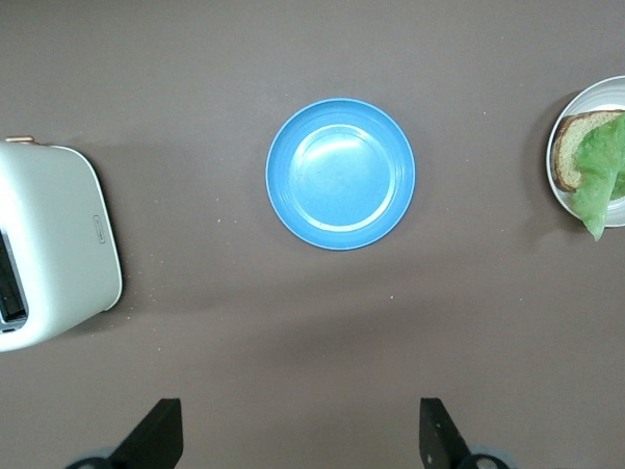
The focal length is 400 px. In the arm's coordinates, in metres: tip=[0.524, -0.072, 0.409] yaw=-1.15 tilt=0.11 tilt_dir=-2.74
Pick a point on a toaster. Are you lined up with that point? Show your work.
Toaster: at (55, 257)
Where the gripper would land: (320, 240)
Error right in the image ≈ -0.286 m
Error up in the image ≈ 0.010 m, ignoring height (the point only appears below the landing spot because of the viewpoint)
Image right, in the arm's axes = (cos(yaw), sin(yaw)) = (cos(-1.15), sin(-1.15)) = (0.408, -0.913)
Image up, in the arm's axes = (-sin(yaw), cos(yaw)) = (0.913, 0.408)
Move = error right × image right + error up × image up = -0.286 × (0.408, -0.913) + 0.010 × (0.913, 0.408) = (-0.108, 0.265) m
Goal = tip + move = (0.524, -0.072) + (-0.108, 0.265) = (0.416, 0.193) m
Length of the move = √((-0.108)² + 0.265²) = 0.286 m
Lined up (within 0.02 m)? 0.286 ≥ 0.02, so no
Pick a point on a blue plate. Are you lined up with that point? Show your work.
Blue plate: at (341, 160)
Where the gripper would land: (320, 240)
Error right in the image ≈ 0.032 m
Error up in the image ≈ 0.107 m
Image right, in the arm's axes = (cos(yaw), sin(yaw)) = (cos(-1.15), sin(-1.15)) = (0.408, -0.913)
Image up, in the arm's axes = (-sin(yaw), cos(yaw)) = (0.913, 0.408)
Move = error right × image right + error up × image up = 0.032 × (0.408, -0.913) + 0.107 × (0.913, 0.408) = (0.111, 0.014) m
Goal = tip + move = (0.524, -0.072) + (0.111, 0.014) = (0.635, -0.058) m
Length of the move = √(0.111² + 0.014²) = 0.112 m
Lined up (within 0.02 m)? 0.112 ≥ 0.02, so no
